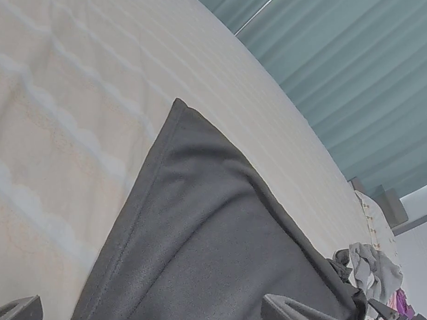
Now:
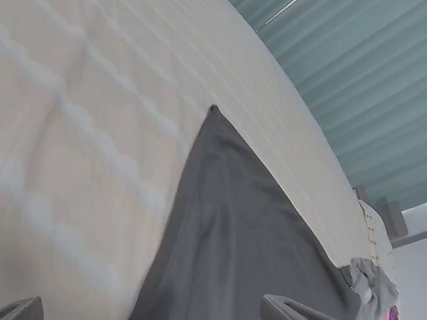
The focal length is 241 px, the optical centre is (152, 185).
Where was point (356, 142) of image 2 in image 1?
[346, 133]
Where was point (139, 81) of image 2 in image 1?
[104, 70]
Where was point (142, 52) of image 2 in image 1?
[108, 47]
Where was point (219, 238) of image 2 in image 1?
[186, 207]
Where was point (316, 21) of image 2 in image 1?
[294, 19]
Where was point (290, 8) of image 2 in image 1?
[267, 8]
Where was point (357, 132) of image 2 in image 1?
[346, 124]
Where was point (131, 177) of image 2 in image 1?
[91, 148]
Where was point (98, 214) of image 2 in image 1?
[56, 178]
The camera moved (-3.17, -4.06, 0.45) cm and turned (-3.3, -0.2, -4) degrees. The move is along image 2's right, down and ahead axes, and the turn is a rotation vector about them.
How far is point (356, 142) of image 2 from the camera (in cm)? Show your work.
Match in image 1: (346, 133)
Lens distortion: too large to triangulate
Depth ≈ 130.6 cm
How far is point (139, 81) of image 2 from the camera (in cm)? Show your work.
Match in image 1: (104, 70)
Lens distortion: too large to triangulate
Depth ≈ 25.2 cm
